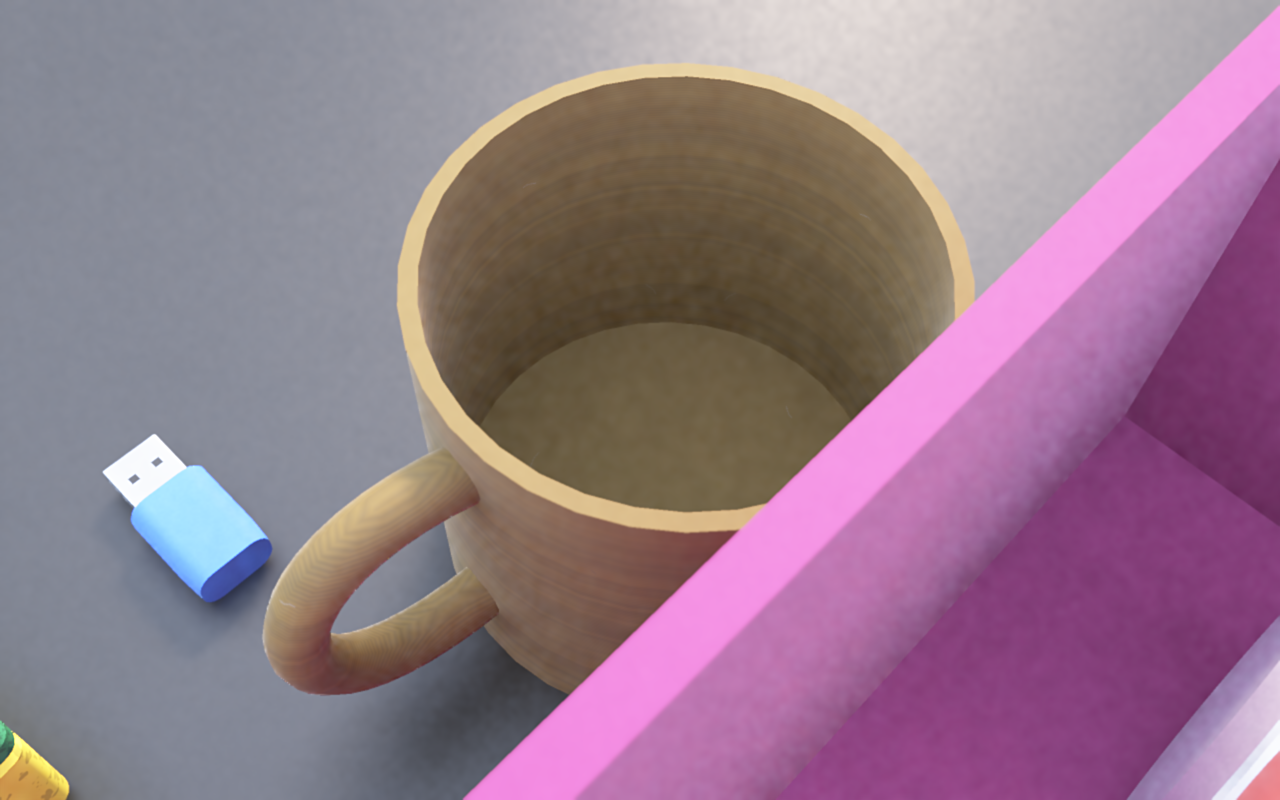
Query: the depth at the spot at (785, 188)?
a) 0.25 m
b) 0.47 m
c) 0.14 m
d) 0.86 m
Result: a)
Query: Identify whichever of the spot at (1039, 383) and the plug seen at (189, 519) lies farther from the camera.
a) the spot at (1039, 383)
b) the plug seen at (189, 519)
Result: b)
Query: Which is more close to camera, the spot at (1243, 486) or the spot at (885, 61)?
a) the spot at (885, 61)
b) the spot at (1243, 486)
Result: b)
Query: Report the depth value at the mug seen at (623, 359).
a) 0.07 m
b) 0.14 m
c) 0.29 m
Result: c)
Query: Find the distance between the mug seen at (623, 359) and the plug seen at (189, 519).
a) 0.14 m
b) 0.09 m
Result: b)
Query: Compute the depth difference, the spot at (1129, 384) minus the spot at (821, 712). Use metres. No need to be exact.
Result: 0.04 m
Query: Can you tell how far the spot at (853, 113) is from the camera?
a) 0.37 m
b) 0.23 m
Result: b)
